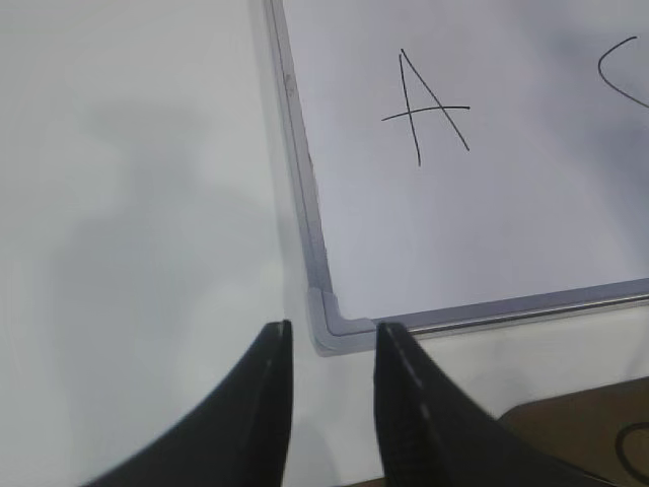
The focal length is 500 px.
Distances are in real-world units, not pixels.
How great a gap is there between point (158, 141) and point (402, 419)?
43.8 cm

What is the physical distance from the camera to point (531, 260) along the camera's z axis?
1.409 ft

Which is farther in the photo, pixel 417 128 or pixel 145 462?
pixel 417 128

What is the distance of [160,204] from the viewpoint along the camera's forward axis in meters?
0.44

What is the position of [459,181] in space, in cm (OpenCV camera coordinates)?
(12.5, -4.3, 46.3)

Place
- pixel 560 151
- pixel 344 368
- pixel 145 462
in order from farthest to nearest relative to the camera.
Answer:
pixel 560 151
pixel 344 368
pixel 145 462

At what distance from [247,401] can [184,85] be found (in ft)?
1.56

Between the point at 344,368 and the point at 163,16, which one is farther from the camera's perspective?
the point at 163,16

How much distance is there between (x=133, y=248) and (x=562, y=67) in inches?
18.28

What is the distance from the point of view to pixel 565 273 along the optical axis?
0.42 meters

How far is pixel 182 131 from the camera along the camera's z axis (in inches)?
18.96

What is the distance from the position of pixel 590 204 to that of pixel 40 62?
555mm

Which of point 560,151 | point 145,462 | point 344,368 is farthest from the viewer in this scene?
point 560,151

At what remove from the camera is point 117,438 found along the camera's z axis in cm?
35.8

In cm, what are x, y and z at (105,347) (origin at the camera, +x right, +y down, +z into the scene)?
(-16.8, 9.3, 38.6)

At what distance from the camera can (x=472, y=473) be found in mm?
64

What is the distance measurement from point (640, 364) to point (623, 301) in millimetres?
51

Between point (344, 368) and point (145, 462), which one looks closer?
point (145, 462)

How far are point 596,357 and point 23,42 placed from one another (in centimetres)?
61.9

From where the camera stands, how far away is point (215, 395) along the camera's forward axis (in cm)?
8.4

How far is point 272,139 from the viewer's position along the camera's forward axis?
481mm

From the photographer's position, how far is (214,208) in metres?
0.45

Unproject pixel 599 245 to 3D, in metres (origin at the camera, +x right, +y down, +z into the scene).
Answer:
(0.240, 0.016, 0.439)
